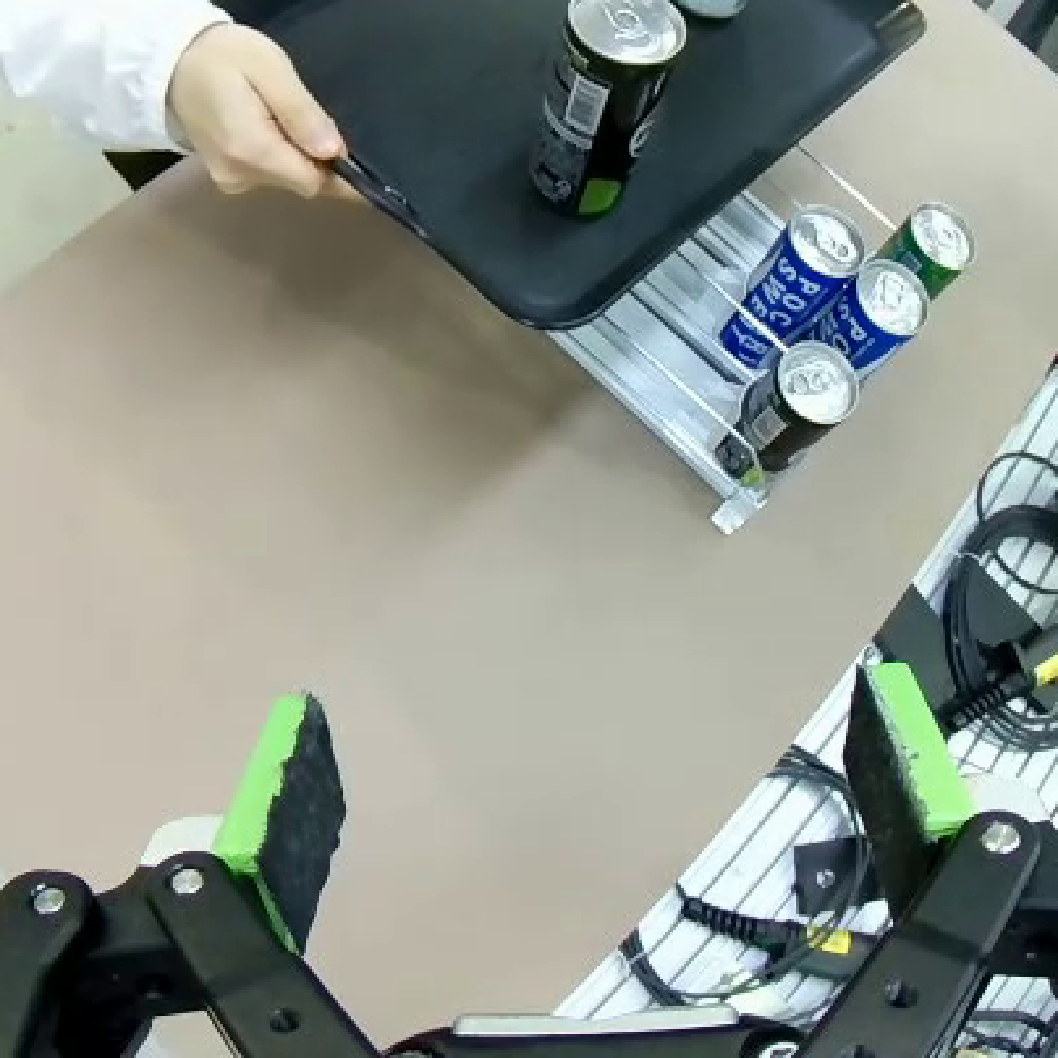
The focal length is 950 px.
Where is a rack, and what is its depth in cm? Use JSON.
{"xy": [650, 349], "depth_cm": 65.7}
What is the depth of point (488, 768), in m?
0.546
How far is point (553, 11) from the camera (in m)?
0.562
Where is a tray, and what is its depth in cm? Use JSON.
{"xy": [417, 17], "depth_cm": 54.9}
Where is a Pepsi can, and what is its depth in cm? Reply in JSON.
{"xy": [818, 252], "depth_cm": 54.6}
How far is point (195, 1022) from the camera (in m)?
0.464
